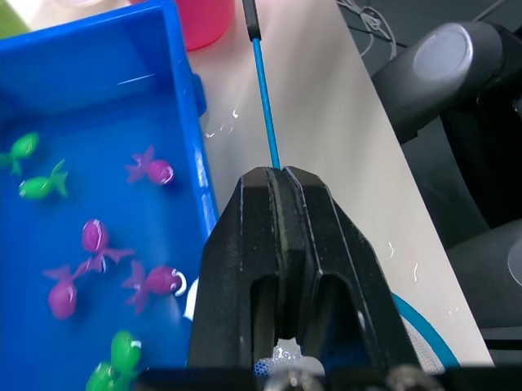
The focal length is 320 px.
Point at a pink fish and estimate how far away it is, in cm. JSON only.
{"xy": [160, 171], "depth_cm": 23.7}
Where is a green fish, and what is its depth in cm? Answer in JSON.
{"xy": [37, 187], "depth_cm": 23.0}
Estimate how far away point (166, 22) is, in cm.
20.9
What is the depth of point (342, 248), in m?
0.060
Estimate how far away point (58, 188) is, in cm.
24.0
